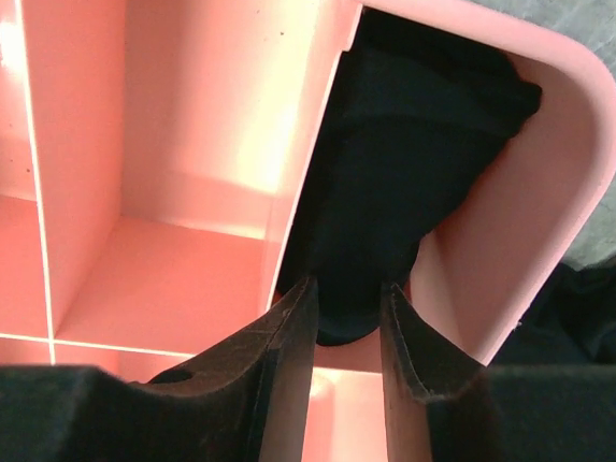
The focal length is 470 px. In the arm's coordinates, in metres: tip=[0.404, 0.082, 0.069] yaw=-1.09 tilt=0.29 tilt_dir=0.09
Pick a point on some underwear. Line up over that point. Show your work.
Underwear: at (406, 181)
Where the gripper would land: (346, 282)
Offset right in the image ~ 0.018 m
Offset up in the image ~ 0.037 m
Image right, in the arm's axes = (cos(yaw), sin(yaw)) = (cos(-1.09), sin(-1.09)) = (0.462, -0.887)
Image up, in the arm's axes = (-sin(yaw), cos(yaw)) = (0.887, 0.462)
Move = offset right * image right + offset up * image up = 0.018 * (0.462, -0.887) + 0.037 * (0.887, 0.462) = (0.041, 0.001) m
Target = tip + move = (0.404, 0.082) + (0.041, 0.001) = (0.445, 0.083) m
Distance to move = sqrt(0.041**2 + 0.001**2) = 0.041 m
Lined up before moving (within 0.02 m)? 0.041 >= 0.02, so no
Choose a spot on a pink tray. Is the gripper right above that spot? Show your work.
Pink tray: at (558, 181)
Where the gripper would land: (346, 282)
Offset right in the image ~ 0.053 m
Offset up in the image ~ 0.045 m
Image right, in the arm's axes = (cos(yaw), sin(yaw)) = (cos(-1.09), sin(-1.09)) = (0.462, -0.887)
Image up, in the arm's axes = (-sin(yaw), cos(yaw)) = (0.887, 0.462)
Move = offset right * image right + offset up * image up = 0.053 * (0.462, -0.887) + 0.045 * (0.887, 0.462) = (0.064, -0.026) m
Target = tip + move = (0.404, 0.082) + (0.064, -0.026) = (0.468, 0.056) m
Distance to move = sqrt(0.064**2 + (-0.026)**2) = 0.069 m
Lined up (within 0.02 m)? 0.069 >= 0.02, so no
